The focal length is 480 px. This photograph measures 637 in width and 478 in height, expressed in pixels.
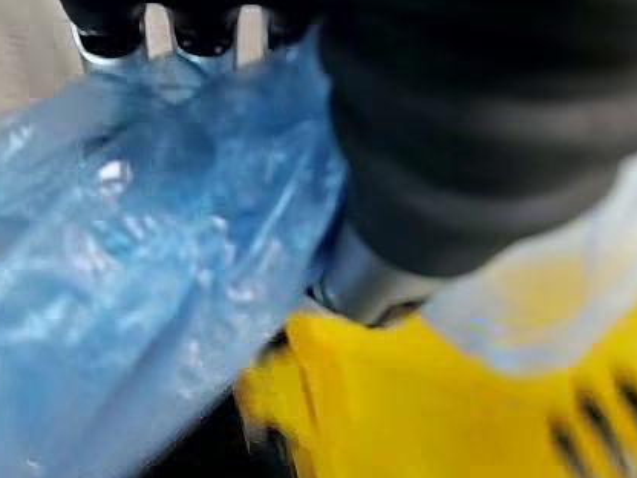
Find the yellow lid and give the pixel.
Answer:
(443,441)

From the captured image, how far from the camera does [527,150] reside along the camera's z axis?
6.3 centimetres

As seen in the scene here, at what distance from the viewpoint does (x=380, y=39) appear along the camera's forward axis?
0.064 meters

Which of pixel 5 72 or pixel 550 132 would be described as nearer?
pixel 550 132

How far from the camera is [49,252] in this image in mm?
65

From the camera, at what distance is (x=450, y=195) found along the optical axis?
0.073 meters

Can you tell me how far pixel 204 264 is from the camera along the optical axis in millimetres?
70

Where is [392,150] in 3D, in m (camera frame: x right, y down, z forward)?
(0.011, -0.013, 0.071)

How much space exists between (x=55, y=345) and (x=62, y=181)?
0.078 feet

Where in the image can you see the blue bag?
(89, 319)

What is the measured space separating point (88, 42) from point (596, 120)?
118 mm

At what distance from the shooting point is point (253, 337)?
0.081 meters

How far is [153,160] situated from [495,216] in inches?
2.07

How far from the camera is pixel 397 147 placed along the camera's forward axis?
70 mm

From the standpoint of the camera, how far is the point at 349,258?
99 millimetres

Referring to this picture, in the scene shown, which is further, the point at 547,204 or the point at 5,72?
the point at 5,72

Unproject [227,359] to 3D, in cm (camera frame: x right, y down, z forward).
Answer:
(-1.6, 2.1, 8.1)

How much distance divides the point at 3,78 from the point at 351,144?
613mm

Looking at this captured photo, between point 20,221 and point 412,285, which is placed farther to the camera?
point 412,285
